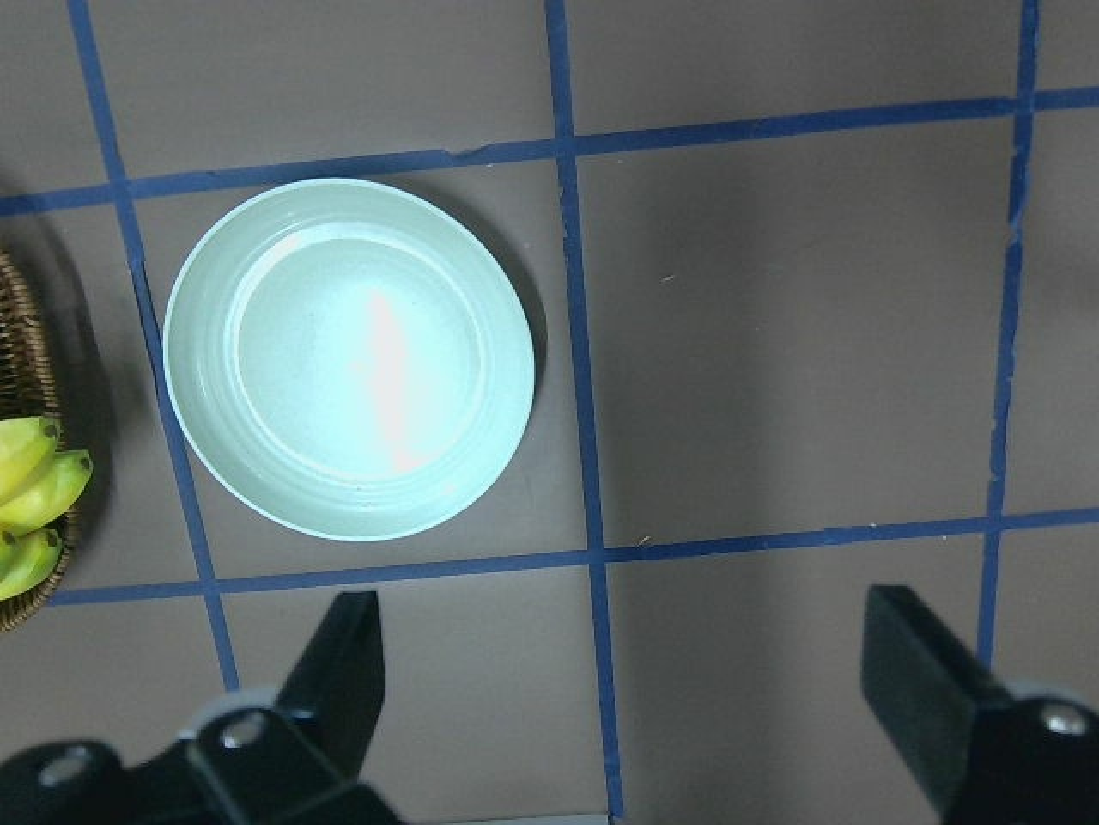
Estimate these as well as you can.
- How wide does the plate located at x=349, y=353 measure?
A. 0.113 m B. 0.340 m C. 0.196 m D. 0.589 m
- C.
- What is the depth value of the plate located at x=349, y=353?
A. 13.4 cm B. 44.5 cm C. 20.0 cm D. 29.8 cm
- B.
